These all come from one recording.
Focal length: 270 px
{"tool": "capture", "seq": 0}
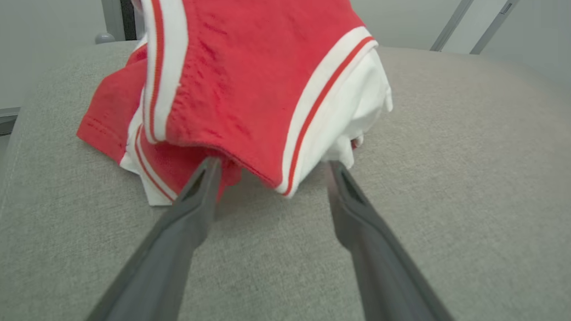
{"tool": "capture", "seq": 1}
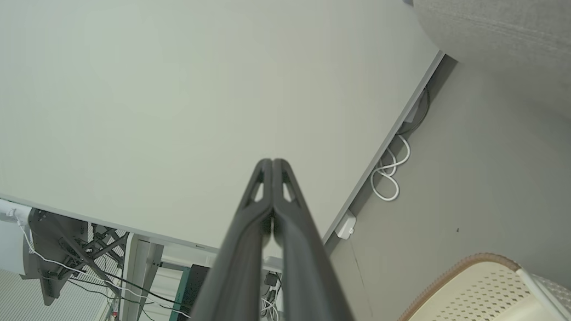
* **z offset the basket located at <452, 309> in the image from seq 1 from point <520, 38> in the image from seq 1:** 23.3 cm
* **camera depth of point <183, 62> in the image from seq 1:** 65.3 cm
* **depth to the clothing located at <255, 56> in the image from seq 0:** 12.4 cm
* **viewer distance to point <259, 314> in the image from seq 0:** 13.9 cm
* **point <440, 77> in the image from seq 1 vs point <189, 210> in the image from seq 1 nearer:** point <440, 77> in the image from seq 1
